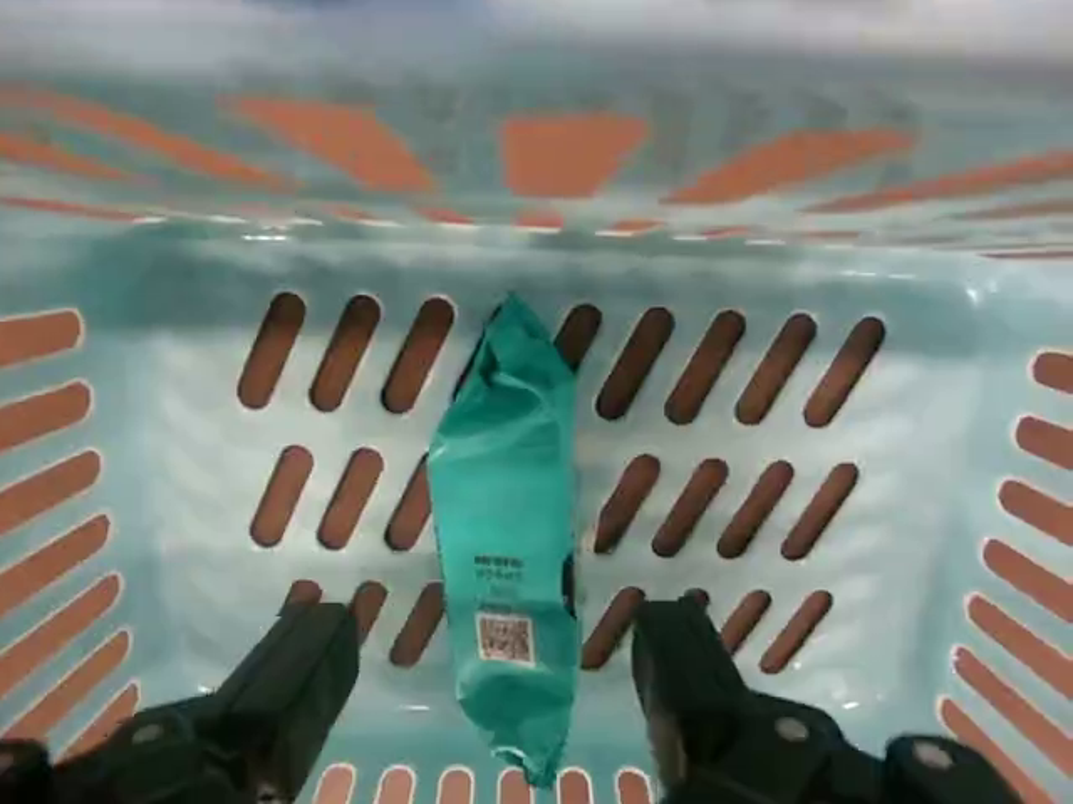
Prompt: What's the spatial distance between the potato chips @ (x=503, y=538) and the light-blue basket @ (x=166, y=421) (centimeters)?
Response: About 11.5 centimeters

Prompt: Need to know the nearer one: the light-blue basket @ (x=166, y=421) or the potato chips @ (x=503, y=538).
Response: The potato chips

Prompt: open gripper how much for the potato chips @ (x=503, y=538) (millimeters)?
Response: About 35 millimeters

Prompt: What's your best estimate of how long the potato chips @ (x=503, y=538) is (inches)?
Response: About 5.0 inches

